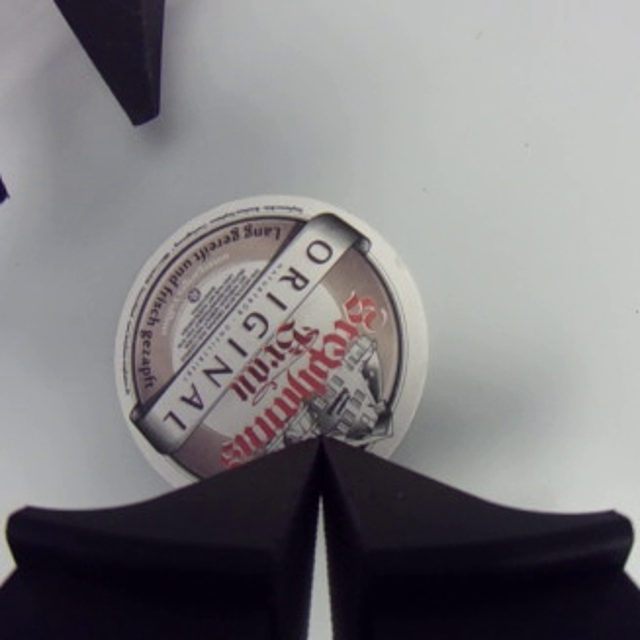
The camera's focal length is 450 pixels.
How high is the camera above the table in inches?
5.0
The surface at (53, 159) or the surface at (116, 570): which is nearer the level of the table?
surface at (53, 159)
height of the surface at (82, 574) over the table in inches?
3.1
